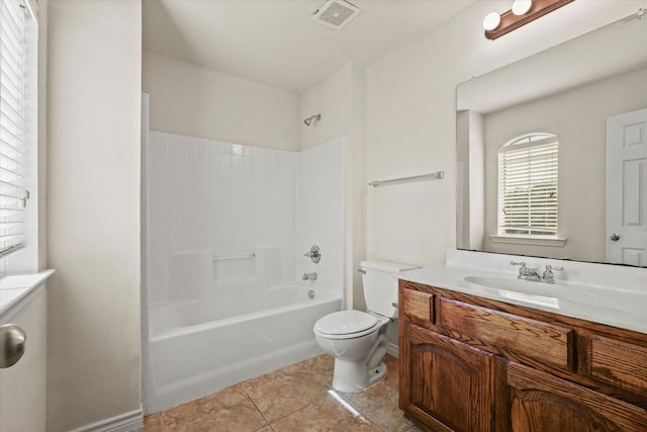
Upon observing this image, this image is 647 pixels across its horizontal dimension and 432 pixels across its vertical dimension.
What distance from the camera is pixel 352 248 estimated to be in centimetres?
255

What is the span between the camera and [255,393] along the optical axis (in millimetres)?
1939

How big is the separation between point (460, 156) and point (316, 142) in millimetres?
1436

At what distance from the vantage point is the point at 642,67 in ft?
4.21

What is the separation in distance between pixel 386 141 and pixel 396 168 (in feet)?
0.82

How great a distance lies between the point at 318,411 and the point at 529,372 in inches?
44.8

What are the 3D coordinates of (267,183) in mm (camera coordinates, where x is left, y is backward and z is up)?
(551, -3051, 318)

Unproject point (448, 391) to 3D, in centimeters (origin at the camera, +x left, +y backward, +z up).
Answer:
(-56, -140, -79)

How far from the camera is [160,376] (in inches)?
70.5

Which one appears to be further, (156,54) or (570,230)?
(156,54)

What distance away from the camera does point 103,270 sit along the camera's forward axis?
1.58 metres

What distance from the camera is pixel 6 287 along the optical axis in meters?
1.09

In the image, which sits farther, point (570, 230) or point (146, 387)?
point (146, 387)

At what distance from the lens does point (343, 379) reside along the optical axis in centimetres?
197

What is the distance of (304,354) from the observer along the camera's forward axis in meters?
2.35

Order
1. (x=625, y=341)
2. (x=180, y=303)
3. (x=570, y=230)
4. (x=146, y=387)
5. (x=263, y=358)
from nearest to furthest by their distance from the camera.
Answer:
(x=625, y=341) < (x=570, y=230) < (x=146, y=387) < (x=263, y=358) < (x=180, y=303)

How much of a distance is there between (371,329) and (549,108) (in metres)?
1.54

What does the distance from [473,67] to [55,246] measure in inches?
96.9

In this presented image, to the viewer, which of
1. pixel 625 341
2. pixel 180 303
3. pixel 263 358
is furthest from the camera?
pixel 180 303

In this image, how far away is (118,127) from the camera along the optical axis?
63.7 inches

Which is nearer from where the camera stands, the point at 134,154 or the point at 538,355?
the point at 538,355

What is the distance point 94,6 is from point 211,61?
108 centimetres

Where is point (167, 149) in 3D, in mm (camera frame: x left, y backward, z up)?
(1269, -2525, 542)
